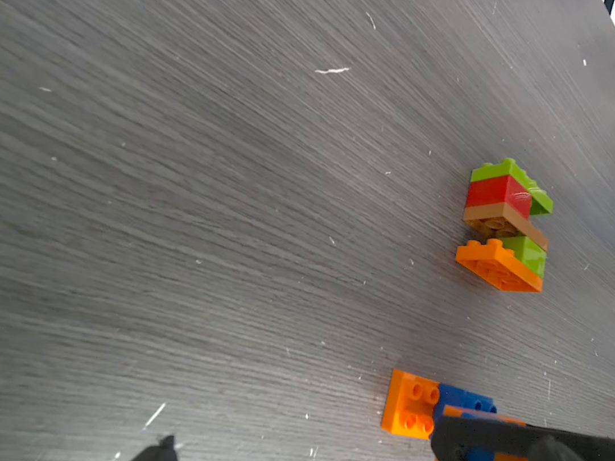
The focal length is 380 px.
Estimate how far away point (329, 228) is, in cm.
20.1
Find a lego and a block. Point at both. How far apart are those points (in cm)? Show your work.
Lego: at (498, 221), depth ≈ 26.3 cm
Block: at (494, 261), depth ≈ 25.2 cm
Offset in the image plane ≈ 2.7 cm
Depth offset = 26.3 − 25.2 = 1.1 cm
Straight-line distance = √(offset in the image plane² + depth offset²) = √(2.7² + 1.1²) = 2.9 cm
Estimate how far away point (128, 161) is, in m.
0.145
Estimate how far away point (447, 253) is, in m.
0.261
